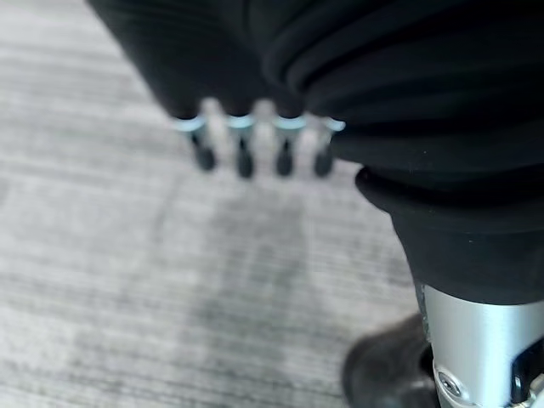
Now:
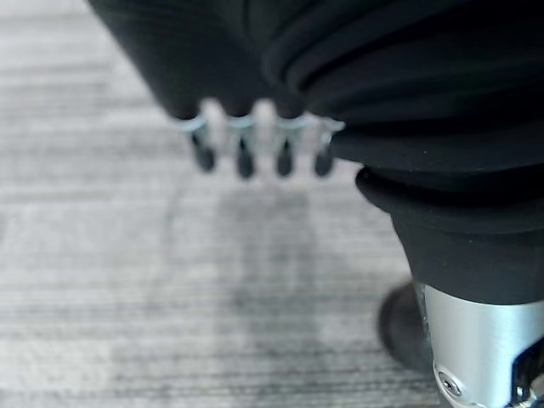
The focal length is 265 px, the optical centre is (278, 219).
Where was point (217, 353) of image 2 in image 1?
[176, 360]
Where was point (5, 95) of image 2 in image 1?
[37, 68]
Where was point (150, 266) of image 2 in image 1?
[132, 260]
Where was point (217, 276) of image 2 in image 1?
[194, 284]
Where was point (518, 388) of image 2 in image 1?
moved
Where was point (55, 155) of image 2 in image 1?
[70, 134]
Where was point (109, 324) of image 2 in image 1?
[80, 308]
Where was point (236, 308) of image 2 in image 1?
[206, 320]
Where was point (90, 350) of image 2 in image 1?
[56, 330]
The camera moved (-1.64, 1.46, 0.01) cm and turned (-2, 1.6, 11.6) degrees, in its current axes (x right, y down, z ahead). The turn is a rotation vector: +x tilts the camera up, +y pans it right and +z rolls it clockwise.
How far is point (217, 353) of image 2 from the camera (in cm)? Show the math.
Same point in image 1: (176, 360)
Lens distortion: small
With the camera's turn undone = (176, 360) rotated by (2, -1.6, -11.6) degrees = (199, 368)
Parallax in x = 199 - 217 = -18 px
Pixels from centre = 199 - 278 = -79 px
Depth = (focal length * move right - pixels from centre * move ahead) / parallax = (265 * (-1.64) - (-79) * 0.01) / (-18) = (-434.6 - (-0.79)) / (-18) = -433.81 / (-18) = 24.1 cm
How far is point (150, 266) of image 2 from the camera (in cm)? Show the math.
Same point in image 1: (132, 260)
Lens distortion: small
With the camera's turn undone = (132, 260) rotated by (2, -1.6, -11.6) degrees = (134, 281)
Parallax in x = 134 - 150 = -16 px
Pixels from centre = 134 - 278 = -144 px
Depth = (focal length * move right - pixels from centre * move ahead) / parallax = (265 * (-1.64) - (-144) * 0.01) / (-16) = (-434.6 - (-1.44)) / (-16) = -433.16 / (-16) = 27.1 cm
